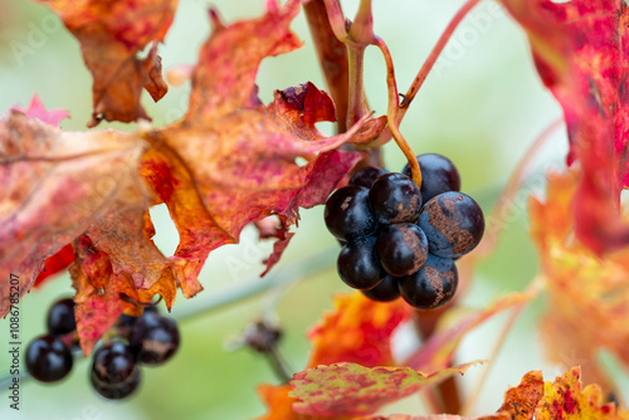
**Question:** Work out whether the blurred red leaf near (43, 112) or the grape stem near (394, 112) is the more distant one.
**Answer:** The blurred red leaf is more distant.

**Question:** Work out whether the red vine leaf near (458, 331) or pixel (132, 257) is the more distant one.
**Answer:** The red vine leaf near (458, 331) is more distant.

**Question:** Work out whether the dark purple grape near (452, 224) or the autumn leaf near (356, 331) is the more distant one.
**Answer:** The autumn leaf is more distant.

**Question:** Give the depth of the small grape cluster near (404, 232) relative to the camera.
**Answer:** It's 20.3 centimetres away.

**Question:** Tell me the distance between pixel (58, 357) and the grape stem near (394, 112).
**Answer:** roughly 10.9 centimetres

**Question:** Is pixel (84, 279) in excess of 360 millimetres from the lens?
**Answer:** nope

